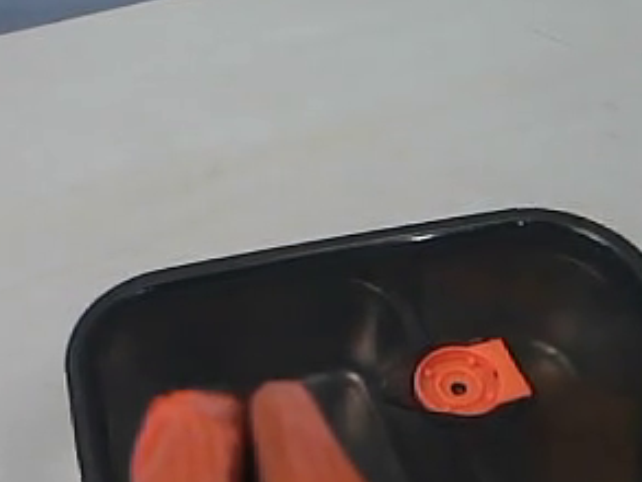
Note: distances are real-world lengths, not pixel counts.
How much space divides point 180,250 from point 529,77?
0.780 feet

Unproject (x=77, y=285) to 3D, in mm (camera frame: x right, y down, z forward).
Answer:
(-110, 20, 482)

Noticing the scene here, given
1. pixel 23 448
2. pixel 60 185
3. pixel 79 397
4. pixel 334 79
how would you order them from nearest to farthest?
1. pixel 79 397
2. pixel 23 448
3. pixel 60 185
4. pixel 334 79

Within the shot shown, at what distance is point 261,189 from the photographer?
1.761 feet

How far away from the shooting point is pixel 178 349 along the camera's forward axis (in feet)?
1.35

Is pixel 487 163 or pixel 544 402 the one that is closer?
pixel 544 402

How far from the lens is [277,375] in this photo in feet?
1.44

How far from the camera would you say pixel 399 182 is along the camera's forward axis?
21.55 inches

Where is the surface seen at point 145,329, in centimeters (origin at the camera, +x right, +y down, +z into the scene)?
(-6.5, 3.3, 39.8)

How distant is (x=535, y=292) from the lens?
0.45 m

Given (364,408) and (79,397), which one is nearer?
(79,397)

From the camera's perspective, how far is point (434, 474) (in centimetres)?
41.2

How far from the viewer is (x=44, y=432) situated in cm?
42.5

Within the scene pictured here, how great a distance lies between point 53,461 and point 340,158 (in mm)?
223

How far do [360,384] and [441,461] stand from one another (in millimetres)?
48

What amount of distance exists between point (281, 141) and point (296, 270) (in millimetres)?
163

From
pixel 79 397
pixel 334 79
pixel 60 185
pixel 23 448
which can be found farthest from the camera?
pixel 334 79

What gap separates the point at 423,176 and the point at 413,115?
0.05 m

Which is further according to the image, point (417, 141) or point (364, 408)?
point (417, 141)

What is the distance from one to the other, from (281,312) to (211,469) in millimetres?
327

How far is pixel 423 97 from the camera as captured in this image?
1.970ft

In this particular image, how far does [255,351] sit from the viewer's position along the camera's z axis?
42.8cm

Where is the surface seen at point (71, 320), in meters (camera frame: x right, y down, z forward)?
(-0.109, 0.035, 0.467)
